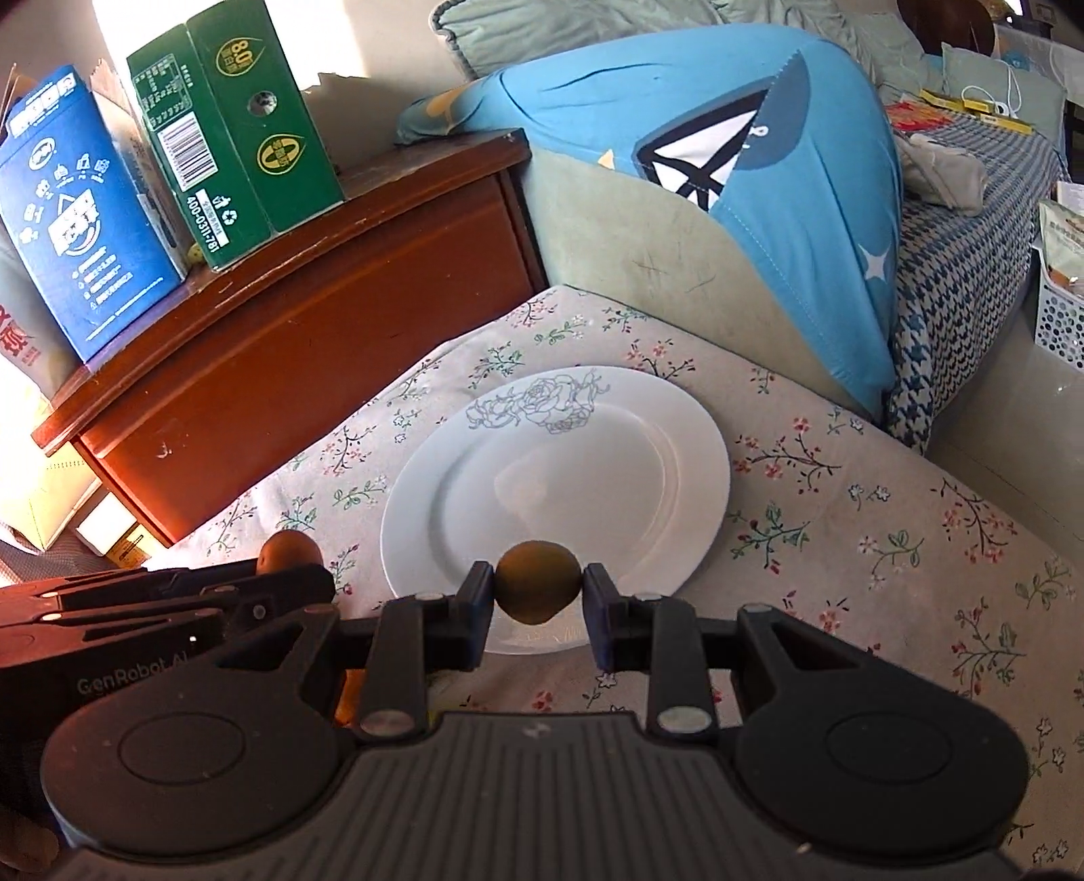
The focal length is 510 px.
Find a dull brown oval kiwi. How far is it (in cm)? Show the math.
Pixel: (540, 576)
Endpoints: (510, 548), (560, 610)
Size in pixels = √((560 - 510)² + (610 - 548)²) = 80 px
Physical size ≈ 2.2 cm
Distance from the camera = focal length · physical size / size in pixels = 510 · 2.2 / 80 = 14.0 cm
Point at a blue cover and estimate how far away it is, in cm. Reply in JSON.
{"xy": [762, 123], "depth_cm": 19.3}
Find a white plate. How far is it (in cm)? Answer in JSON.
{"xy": [603, 463], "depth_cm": 29.3}
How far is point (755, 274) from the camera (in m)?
0.262
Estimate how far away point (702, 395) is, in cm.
30.2
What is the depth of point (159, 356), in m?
0.298
